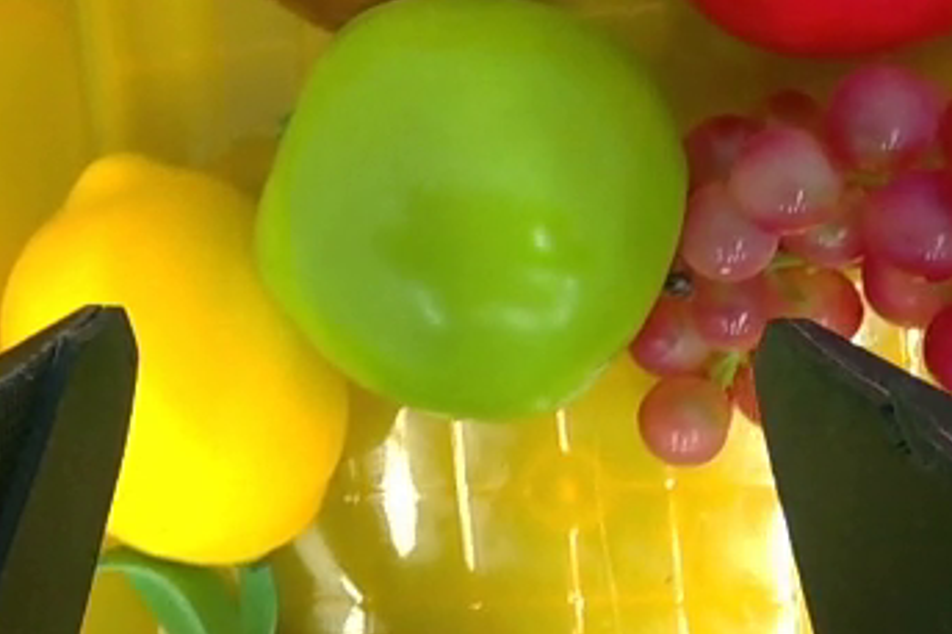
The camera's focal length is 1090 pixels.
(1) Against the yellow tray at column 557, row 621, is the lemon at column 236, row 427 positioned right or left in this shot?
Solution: left
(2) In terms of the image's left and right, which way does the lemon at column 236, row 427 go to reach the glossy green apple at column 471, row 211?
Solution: right
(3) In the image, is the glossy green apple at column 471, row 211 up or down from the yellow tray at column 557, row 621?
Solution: up
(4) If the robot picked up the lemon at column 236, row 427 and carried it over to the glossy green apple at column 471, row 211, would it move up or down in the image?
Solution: up
